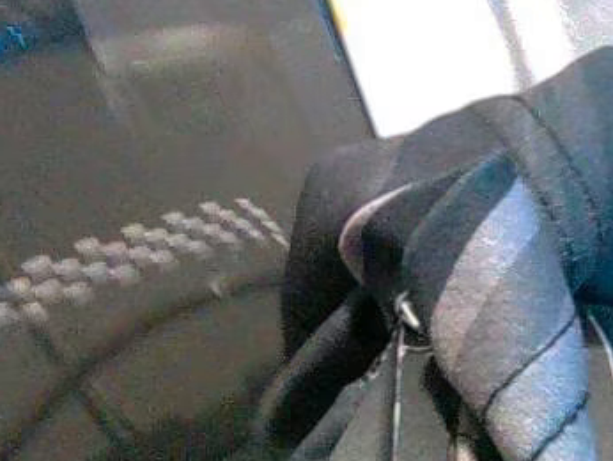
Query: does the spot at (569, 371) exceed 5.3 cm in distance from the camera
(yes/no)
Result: Yes.
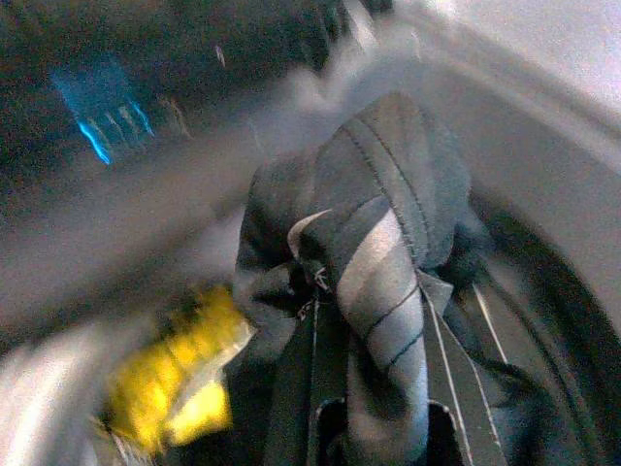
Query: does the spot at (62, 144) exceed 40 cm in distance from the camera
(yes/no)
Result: No.
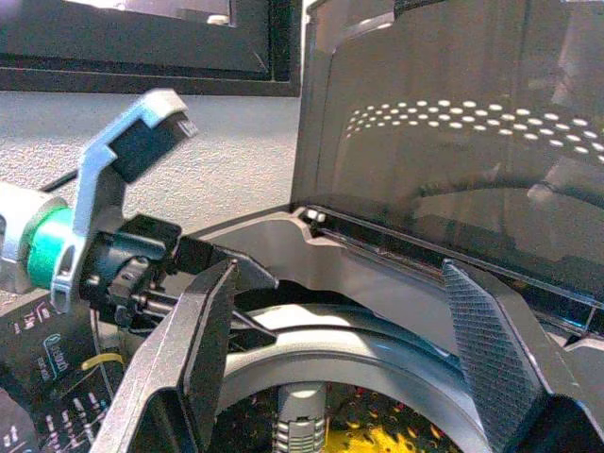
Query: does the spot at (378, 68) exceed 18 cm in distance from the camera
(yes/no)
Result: Yes.
